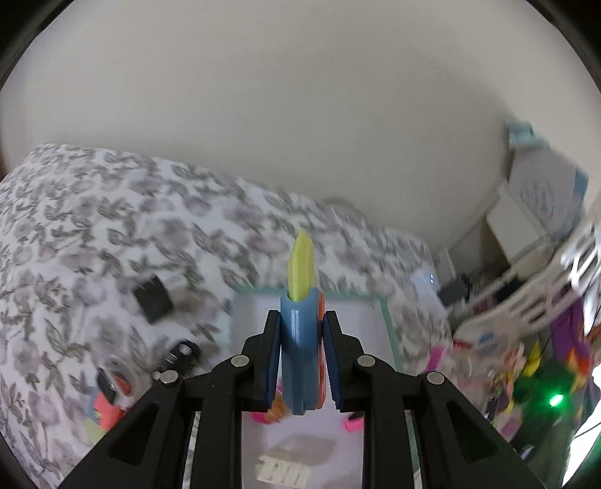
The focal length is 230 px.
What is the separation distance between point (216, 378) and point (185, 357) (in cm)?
18.0

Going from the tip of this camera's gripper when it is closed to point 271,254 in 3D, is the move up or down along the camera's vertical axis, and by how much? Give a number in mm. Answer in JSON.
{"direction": "up", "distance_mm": 41}

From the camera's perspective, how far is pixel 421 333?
14.68 inches

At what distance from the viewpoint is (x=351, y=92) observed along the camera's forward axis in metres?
0.336

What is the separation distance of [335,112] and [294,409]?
0.449 meters

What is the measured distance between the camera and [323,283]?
36.4 centimetres

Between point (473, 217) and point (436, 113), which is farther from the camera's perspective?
point (473, 217)

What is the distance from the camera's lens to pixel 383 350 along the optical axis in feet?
1.054

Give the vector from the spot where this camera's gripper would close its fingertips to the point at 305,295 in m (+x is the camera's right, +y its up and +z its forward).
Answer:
(0.003, 0.017, -0.020)

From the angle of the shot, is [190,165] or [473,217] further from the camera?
[473,217]

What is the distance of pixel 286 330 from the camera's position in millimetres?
107

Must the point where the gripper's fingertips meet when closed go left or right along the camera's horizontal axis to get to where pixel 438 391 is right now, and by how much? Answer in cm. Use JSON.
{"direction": "right", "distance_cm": 4.6}

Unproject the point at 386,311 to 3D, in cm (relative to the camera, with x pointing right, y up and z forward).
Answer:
(13.8, -8.3, 34.1)

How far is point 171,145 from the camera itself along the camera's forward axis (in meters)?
0.413

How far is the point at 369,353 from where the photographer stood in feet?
1.022

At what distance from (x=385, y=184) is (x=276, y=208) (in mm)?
253

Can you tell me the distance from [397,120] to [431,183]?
17.5 centimetres

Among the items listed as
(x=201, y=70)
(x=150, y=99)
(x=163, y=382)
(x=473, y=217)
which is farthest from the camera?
(x=473, y=217)

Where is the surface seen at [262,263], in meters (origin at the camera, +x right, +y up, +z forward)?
(-0.055, -0.007, 0.346)

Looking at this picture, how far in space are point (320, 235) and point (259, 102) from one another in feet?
0.930

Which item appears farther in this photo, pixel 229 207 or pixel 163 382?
pixel 229 207

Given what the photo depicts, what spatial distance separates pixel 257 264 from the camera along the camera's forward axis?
34.2 centimetres

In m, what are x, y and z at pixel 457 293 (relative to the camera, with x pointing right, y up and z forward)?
(0.301, -0.067, 0.362)

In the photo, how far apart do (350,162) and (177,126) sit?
381 millimetres

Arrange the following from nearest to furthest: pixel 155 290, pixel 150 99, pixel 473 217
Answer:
1. pixel 155 290
2. pixel 150 99
3. pixel 473 217

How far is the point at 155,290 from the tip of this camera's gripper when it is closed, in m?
0.181

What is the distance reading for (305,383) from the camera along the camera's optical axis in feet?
0.331
